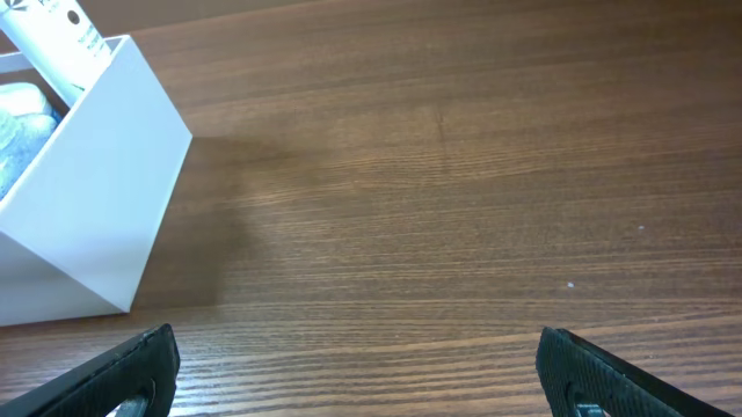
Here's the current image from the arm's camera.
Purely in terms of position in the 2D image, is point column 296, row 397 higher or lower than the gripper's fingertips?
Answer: lower
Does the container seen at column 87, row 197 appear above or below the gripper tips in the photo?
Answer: above
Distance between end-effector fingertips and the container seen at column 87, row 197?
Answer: 22.1 centimeters
